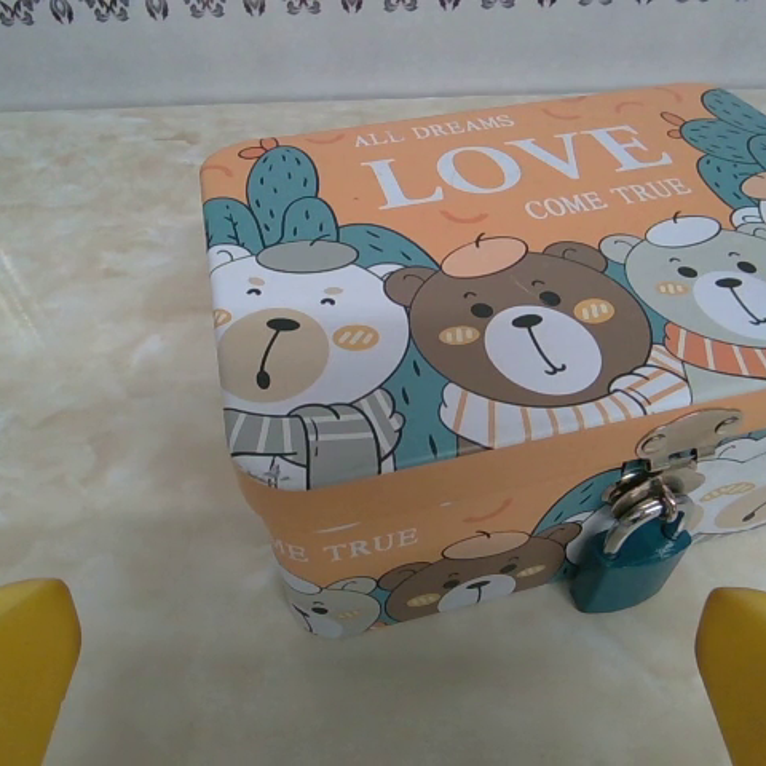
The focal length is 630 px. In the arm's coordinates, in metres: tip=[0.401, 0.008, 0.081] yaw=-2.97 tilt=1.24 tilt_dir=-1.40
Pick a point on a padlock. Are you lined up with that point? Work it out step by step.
Padlock: at (629, 565)
Going straight down, the gripper lands at: (385, 751)
Error right in the picture ≈ 0.056 m
Error up in the picture ≈ 0.033 m
Picture right, in the arm's axes = (cos(yaw), sin(yaw)) = (cos(-2.97), sin(-2.97)) = (-0.985, -0.171)
Picture up, in the arm's axes = (-sin(yaw), cos(yaw)) = (0.171, -0.985)
Move = error right × picture right + error up × picture up = 0.056 × (-0.985, -0.171) + 0.033 × (0.171, -0.985) = (-0.050, -0.042) m
Target = tip + move = (0.401, 0.008) + (-0.050, -0.042) = (0.351, -0.034) m
Distance to move = √((-0.050)² + (-0.042)²) = 0.065 m
Lined up (within 0.02 m)? 0.065 ≥ 0.02, so no
